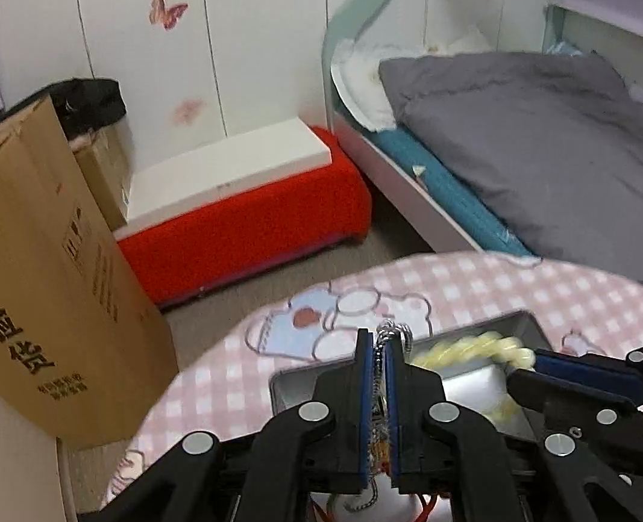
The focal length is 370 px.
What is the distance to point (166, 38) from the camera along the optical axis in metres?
0.923

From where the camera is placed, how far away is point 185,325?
1.142m

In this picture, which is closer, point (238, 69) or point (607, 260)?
point (607, 260)

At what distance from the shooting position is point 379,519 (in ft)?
0.553

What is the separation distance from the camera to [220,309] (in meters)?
1.173

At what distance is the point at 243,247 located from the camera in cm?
109.8

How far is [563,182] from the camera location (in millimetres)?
676

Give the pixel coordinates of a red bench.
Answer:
(244, 218)

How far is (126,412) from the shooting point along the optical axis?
805 millimetres

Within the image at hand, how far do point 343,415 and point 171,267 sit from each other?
1051mm

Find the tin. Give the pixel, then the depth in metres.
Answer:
(283, 393), 0.175 metres

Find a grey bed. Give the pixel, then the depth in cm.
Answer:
(587, 158), 71.6 cm

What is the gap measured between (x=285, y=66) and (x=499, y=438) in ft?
4.188

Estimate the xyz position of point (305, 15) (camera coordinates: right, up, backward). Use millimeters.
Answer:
(-80, 792, -1025)

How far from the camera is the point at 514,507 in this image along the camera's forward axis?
0.046 meters

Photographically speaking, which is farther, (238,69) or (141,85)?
(238,69)

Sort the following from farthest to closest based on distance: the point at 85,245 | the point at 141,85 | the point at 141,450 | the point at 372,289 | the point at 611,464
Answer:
the point at 141,85, the point at 85,245, the point at 372,289, the point at 141,450, the point at 611,464

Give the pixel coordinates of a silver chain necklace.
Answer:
(396, 334)

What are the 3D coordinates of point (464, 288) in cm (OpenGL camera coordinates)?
(10.9, -2.2, -27.2)

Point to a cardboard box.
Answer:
(15, 267)

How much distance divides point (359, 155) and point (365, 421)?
1143mm

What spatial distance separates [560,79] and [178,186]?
131.0 centimetres
